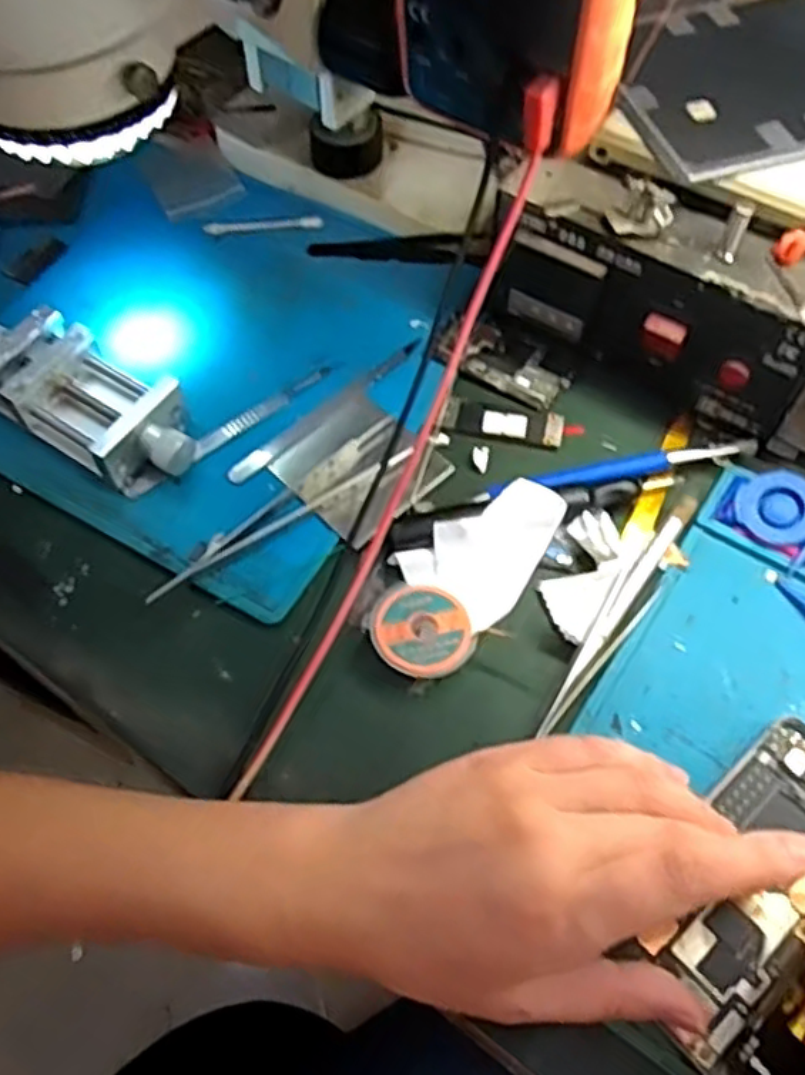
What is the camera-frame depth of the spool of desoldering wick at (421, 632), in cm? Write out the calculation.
Opposite edges: (367, 632), (475, 632)
Real size parallel to the image plane ≈ 4.8 cm
Size in the image = 475 - 367 = 108 px
Focal length ≈ 840 px
Depth = focal length × real size / size in the image = 840 × 4.8 / 108 = 37.3 cm
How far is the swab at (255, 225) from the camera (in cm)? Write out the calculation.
Opposite edges: (202, 229), (323, 222)
Real size parallel to the image plane ≈ 7.5 cm
Size in the image = √((323 - 202)² + (229 - 222)²) = 121 px
Depth = focal length × real size / size in the image = 840 × 7.5 / 121 = 52.1 cm
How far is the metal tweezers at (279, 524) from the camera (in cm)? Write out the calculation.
Opposite edges: (150, 603), (395, 418)
Real size parallel to the image plane ≈ 14.8 cm
Size in the image = √((395 - 150)² + (603 - 418)²) = 307 px
Depth = focal length × real size / size in the image = 840 × 14.8 / 307 = 40.5 cm
